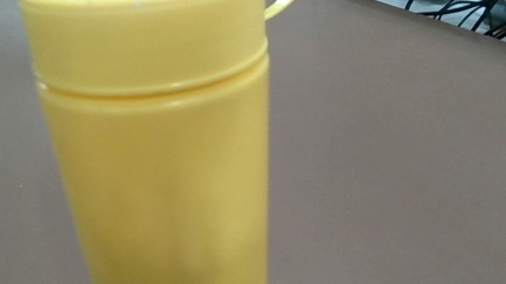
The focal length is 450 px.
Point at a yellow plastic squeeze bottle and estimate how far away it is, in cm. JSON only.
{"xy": [145, 28], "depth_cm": 9.0}
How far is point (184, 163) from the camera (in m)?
0.108
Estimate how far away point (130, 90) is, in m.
0.096
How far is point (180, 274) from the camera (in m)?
0.128
